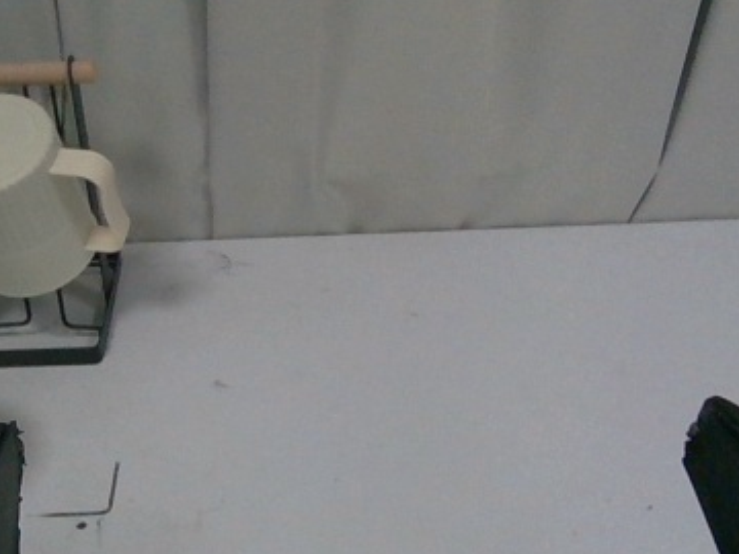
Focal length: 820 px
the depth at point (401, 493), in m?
0.436 metres
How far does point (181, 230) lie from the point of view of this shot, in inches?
24.4 inches
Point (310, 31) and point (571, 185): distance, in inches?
9.8 inches
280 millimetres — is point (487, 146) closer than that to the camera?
no
